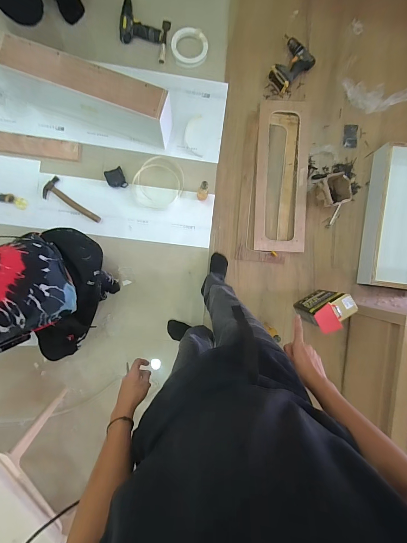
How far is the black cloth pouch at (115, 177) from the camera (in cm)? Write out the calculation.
Endpoints: (116, 168), (124, 188)
True size: about 10.4 cm
Size in pixels = sqrt((124 - 116)^2 + (188 - 168)^2) = 22 px
Focal length: about 270 px
Depth = focal length * true size / size in pixels = 270 * 10.4 / 22 = 127.6 cm
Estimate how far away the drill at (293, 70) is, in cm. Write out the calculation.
Endpoints: (269, 82), (306, 47)
True size: about 24.2 cm
Size in pixels = sqrt((306 - 269)^2 + (82 - 47)^2) = 51 px
Depth = focal length * true size / size in pixels = 270 * 24.2 / 51 = 128.1 cm
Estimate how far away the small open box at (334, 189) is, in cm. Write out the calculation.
Endpoints: (316, 187), (351, 187)
True size: about 16.6 cm
Size in pixels = 351 - 316 = 35 px
Depth = focal length * true size / size in pixels = 270 * 16.6 / 35 = 128.1 cm
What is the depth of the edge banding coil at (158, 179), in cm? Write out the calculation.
Endpoints: (158, 155), (158, 210)
True size: about 25.8 cm
Size in pixels = 210 - 155 = 55 px
Depth = focal length * true size / size in pixels = 270 * 25.8 / 55 = 126.7 cm
